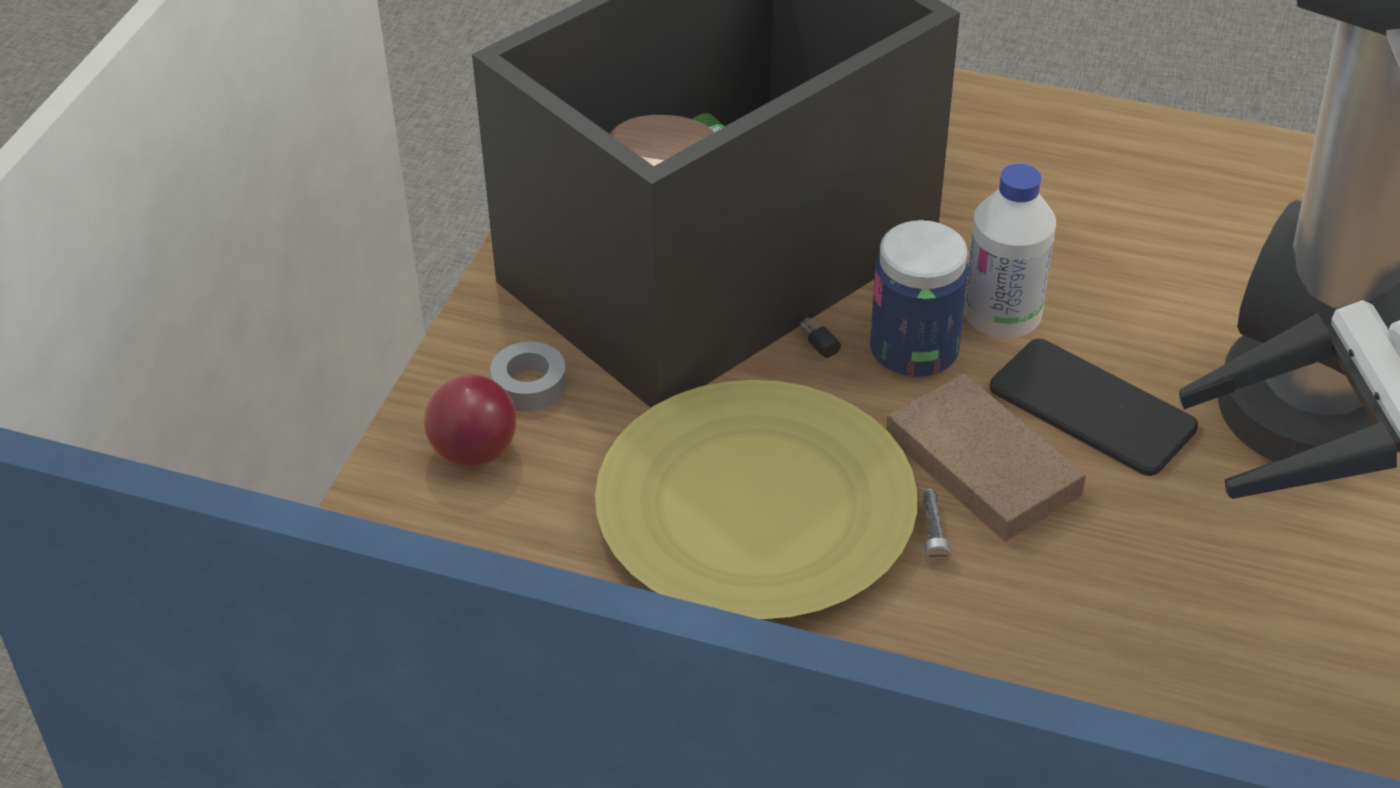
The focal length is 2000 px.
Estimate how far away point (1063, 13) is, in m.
3.18
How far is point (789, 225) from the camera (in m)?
1.47
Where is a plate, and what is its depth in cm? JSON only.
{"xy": [756, 498], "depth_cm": 142.6}
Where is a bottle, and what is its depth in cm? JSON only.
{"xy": [1010, 256], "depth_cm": 149.0}
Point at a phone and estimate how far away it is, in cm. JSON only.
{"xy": [1094, 406], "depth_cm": 148.3}
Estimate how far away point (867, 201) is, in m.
1.53
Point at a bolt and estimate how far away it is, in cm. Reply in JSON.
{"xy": [936, 542], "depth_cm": 137.5}
